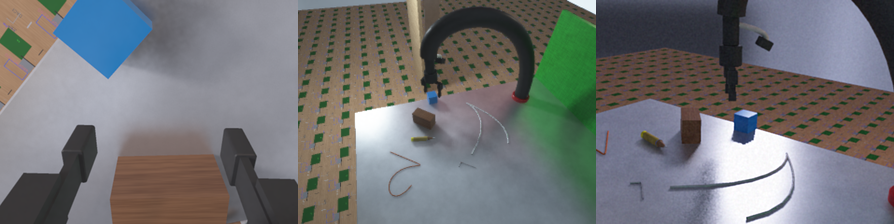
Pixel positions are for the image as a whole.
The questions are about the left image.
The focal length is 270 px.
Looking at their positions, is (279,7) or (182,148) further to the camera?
(182,148)

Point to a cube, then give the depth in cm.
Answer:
(103,27), 17.3 cm

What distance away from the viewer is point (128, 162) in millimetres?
257

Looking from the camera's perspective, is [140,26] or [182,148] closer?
[140,26]

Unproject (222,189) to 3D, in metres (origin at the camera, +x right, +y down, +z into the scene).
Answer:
(0.061, 0.064, 0.219)

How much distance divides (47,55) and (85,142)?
0.426 feet

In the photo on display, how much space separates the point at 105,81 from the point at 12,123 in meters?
0.098

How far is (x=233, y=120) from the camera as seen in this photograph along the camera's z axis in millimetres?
250

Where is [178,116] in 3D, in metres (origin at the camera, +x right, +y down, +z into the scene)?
(0.028, 0.005, 0.249)

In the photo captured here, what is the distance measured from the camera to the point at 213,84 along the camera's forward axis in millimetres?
236

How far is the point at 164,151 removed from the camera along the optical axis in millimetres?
265

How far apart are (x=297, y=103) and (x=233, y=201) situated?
0.125 m

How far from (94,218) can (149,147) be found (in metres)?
0.113

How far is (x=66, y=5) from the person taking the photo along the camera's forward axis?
3.527ft

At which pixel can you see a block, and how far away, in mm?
(169, 196), 212 mm

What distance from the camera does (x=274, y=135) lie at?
0.842ft

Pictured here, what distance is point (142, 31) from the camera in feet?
0.570

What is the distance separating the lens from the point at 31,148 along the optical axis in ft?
0.865
